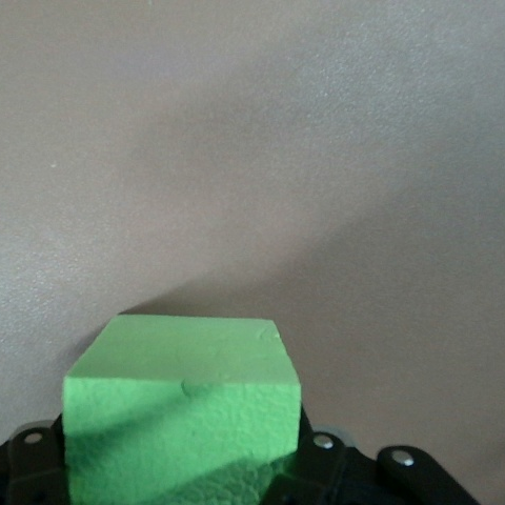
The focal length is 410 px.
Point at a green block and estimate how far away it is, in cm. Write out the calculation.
Location: (182, 410)
Opposite edges: (63, 410), (299, 410)
Apparent size = 299 - 63 = 236 px
Real size ≈ 5.9 cm
Distance = focal length × real size / apparent size = 410 × 5.9 / 236 = 10.2 cm
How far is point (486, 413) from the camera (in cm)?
16.8
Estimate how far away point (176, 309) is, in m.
0.16
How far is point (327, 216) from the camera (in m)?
0.16
